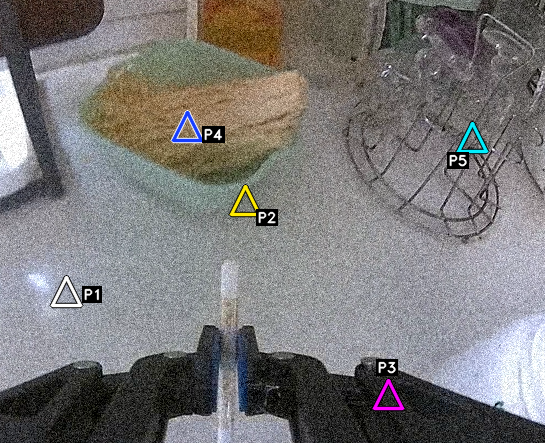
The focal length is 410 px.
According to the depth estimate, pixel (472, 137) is 0.421 m from the camera.
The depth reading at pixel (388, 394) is 0.081 m.
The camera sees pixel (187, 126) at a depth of 0.261 m.
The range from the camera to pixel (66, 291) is 0.240 m.
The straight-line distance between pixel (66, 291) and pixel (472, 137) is 0.428 m.
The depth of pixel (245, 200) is 0.311 m.
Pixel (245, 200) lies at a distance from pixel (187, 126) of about 0.076 m.
